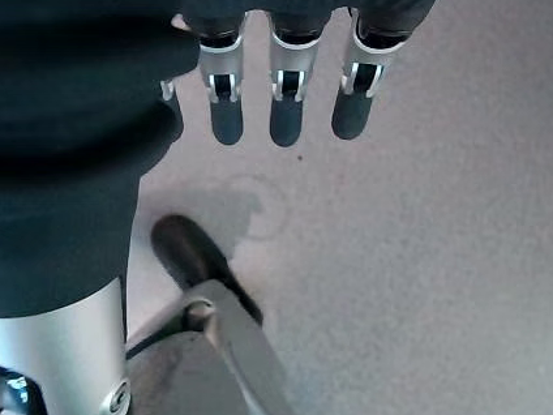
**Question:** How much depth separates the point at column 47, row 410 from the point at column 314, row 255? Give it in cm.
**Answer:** 47.5

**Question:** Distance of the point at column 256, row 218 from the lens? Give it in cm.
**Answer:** 56.6

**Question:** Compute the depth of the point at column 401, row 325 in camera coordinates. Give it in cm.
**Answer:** 57.4

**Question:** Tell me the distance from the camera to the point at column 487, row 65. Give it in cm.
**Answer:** 64.5

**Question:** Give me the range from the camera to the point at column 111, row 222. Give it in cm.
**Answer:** 7.8

